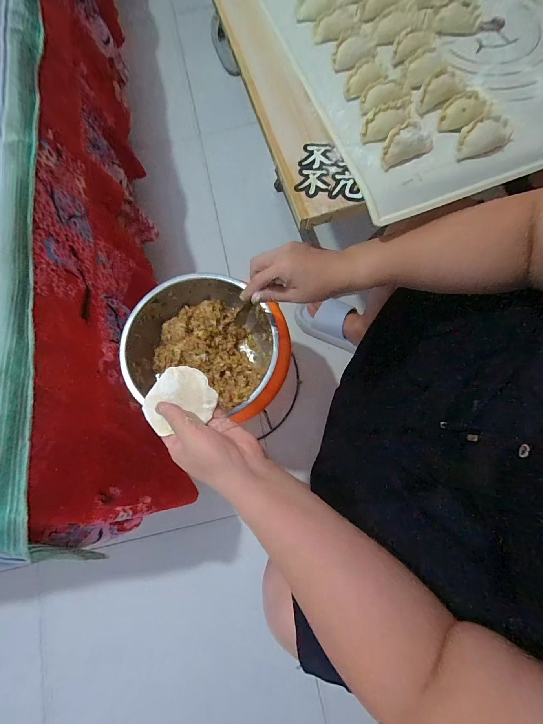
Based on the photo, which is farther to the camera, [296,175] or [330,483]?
[330,483]

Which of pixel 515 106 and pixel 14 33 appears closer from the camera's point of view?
pixel 515 106

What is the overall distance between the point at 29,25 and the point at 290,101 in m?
0.55

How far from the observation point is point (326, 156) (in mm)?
342

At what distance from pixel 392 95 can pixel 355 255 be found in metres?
0.18

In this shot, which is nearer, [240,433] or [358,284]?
[240,433]

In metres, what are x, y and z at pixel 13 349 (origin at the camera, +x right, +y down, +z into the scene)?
(-0.309, -0.014, 0.363)

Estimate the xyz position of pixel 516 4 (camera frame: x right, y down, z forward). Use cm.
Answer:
(30.4, -44.4, 39.2)

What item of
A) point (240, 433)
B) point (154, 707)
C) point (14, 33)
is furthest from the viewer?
point (154, 707)

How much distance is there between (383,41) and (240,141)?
647 mm

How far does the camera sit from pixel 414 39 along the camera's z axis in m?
0.36

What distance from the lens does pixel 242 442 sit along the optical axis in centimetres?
29.2

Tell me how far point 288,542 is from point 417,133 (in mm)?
418

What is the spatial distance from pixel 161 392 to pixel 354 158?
33.1 cm

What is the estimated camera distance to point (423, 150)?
0.33m

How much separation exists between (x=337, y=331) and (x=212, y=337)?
41.8 cm

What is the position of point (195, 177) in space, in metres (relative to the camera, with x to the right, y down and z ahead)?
(-0.274, -0.661, 1.115)

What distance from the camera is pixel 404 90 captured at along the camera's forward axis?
13.79 inches

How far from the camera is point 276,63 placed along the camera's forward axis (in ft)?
1.24

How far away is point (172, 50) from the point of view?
1.17 metres

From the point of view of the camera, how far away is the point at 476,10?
37.3 cm

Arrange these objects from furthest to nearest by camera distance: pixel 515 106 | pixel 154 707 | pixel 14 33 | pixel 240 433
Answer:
pixel 154 707, pixel 14 33, pixel 515 106, pixel 240 433

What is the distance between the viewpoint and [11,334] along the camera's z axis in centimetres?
36.5
